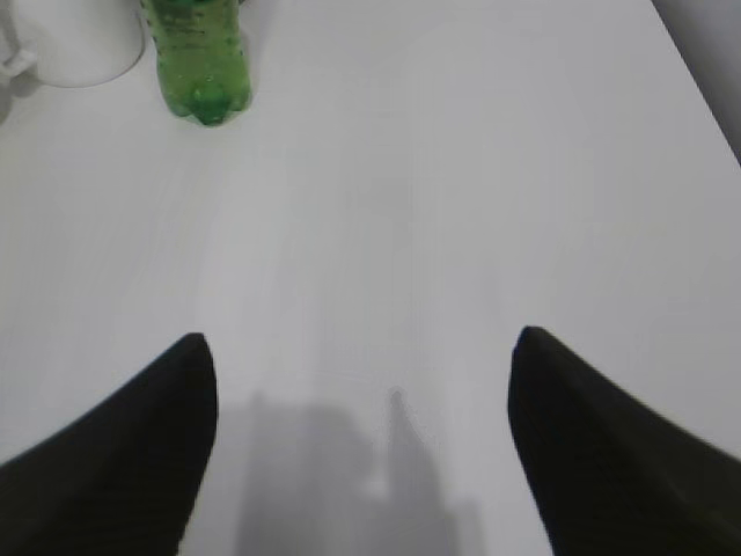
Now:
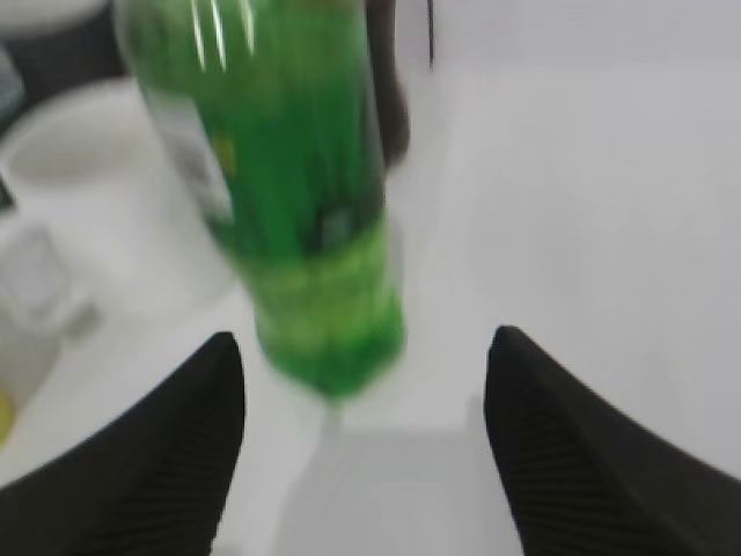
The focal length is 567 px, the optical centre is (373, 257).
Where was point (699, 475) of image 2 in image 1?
on the gripper
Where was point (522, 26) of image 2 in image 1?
out of view
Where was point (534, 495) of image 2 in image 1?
on the gripper
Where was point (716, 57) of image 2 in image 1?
out of view
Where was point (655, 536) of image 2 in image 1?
on the gripper
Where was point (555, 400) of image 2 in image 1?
on the gripper
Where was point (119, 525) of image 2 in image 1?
on the gripper
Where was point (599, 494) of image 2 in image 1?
on the gripper
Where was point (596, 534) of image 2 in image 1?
on the gripper
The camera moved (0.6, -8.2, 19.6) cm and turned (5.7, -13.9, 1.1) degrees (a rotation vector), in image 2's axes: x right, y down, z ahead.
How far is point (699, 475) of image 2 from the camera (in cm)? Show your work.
Same point in image 1: it moves with the camera, so can't triangulate
Depth ≈ 7.0 cm
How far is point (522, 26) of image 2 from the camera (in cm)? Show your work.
Same point in image 1: out of view, so can't triangulate
Depth ≈ 41.4 cm
